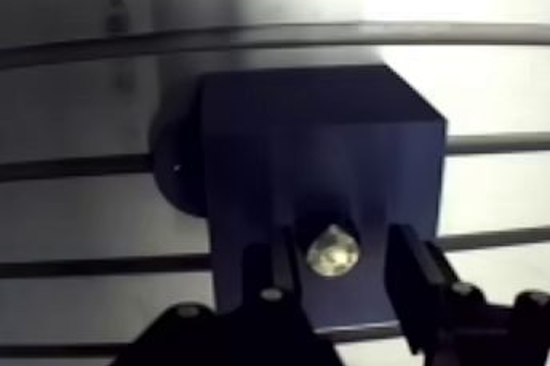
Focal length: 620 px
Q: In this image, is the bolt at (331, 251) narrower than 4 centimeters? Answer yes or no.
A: Yes.
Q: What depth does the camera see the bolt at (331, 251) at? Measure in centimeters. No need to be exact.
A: 18 centimeters.
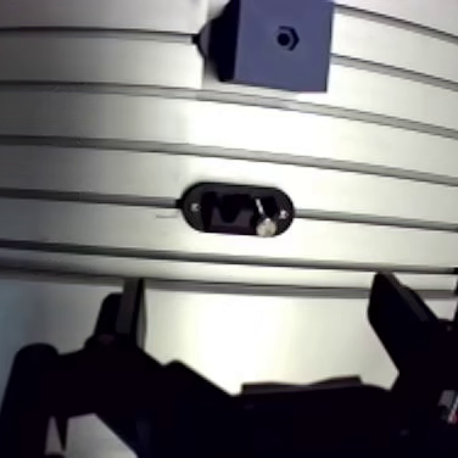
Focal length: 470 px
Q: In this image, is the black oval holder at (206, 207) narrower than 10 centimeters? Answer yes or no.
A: Yes.
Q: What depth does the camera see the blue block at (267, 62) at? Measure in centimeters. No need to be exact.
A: 33 centimeters.
